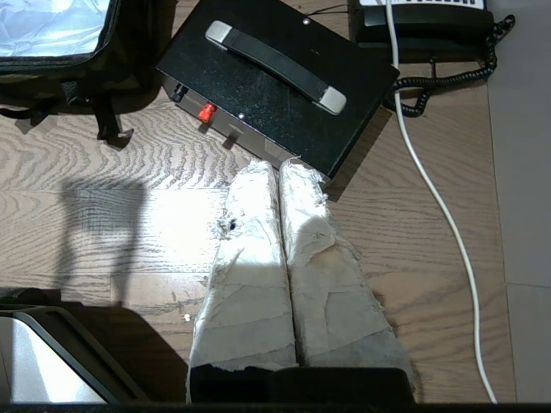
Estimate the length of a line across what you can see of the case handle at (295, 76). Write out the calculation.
True size: about 19.9 cm
Edge pixels: (210, 25), (344, 105)
Size in the image = sqrt((344 - 210)^2 + (105 - 25)^2) = 156 px
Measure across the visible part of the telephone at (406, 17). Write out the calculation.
True size: about 21.1 cm
Edge pixels: (349, 17), (492, 17)
Size in the image = 492 - 349 = 143 px
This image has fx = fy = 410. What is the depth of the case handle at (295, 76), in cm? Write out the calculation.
Depth = focal length * true size / size in the image = 410 * 19.9 / 156 = 52.3 cm
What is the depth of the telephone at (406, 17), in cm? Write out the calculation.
Depth = focal length * true size / size in the image = 410 * 21.1 / 143 = 60.5 cm
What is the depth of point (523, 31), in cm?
55.5
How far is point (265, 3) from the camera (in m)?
0.528
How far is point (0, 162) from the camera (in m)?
0.661
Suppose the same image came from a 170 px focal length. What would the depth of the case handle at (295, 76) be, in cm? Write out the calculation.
Depth = focal length * true size / size in the image = 170 * 19.9 / 156 = 21.7 cm
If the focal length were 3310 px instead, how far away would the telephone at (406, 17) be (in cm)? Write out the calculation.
Depth = focal length * true size / size in the image = 3310 * 21.1 / 143 = 488.4 cm
